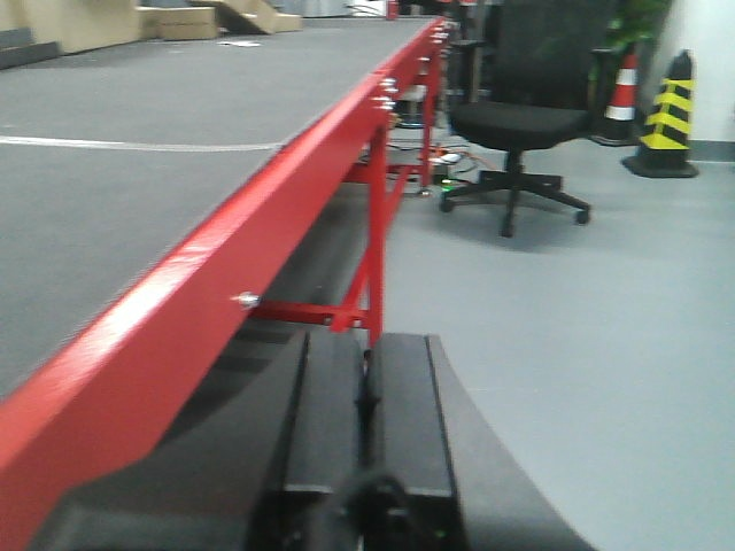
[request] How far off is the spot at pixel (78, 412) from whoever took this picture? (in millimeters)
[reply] 311 mm
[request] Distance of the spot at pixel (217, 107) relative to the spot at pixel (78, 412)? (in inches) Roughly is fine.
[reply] 27 in
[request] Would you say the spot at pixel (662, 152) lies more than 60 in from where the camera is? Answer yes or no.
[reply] yes
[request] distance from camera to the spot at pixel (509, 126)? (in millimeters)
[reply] 2139 mm
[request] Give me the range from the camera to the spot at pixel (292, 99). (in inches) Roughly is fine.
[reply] 38 in
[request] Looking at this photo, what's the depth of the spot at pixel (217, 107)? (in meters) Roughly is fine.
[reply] 0.92 m
